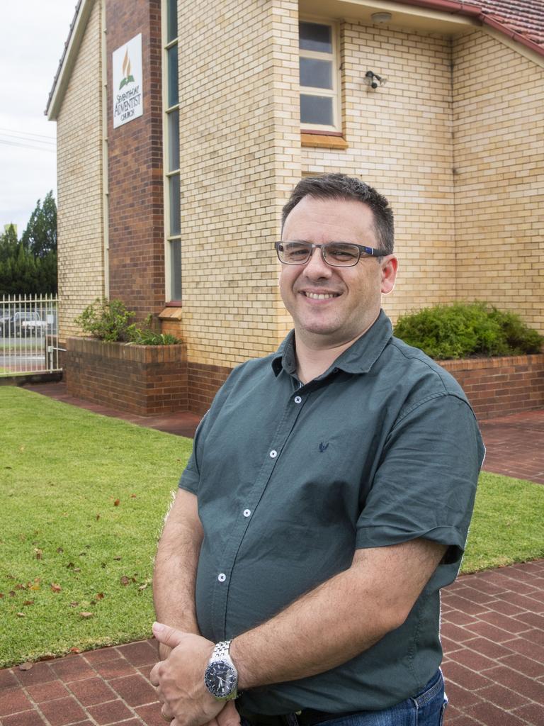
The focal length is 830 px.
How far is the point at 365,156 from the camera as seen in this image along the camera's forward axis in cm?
1218

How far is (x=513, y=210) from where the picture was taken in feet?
40.5

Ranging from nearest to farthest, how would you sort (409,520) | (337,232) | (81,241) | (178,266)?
(409,520)
(337,232)
(178,266)
(81,241)

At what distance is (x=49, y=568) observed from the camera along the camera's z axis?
17.9 ft

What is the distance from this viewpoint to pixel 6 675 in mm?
4023

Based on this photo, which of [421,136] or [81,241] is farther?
[81,241]

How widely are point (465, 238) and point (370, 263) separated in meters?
11.3

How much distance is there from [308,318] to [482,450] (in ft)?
1.89

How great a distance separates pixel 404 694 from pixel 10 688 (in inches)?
100

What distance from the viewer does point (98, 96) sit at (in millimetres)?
15992

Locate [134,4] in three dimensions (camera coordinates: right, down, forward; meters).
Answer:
(-2.37, -6.18, 14.26)

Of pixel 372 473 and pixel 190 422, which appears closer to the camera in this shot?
pixel 372 473

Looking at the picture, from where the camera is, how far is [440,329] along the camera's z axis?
1146 centimetres

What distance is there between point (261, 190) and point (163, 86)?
3955mm

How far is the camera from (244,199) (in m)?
11.3

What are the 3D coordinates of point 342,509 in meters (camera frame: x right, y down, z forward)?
(0.17, 0.36, 2.02)

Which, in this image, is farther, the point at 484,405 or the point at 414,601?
the point at 484,405

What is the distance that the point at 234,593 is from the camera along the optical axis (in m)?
2.12

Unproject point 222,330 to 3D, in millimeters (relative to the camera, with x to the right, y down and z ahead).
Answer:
(-731, -471, 12086)

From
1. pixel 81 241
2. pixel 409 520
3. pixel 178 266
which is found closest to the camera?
pixel 409 520

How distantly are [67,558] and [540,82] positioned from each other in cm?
964

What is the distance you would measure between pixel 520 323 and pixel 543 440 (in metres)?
2.93

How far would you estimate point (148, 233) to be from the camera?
45.6 feet
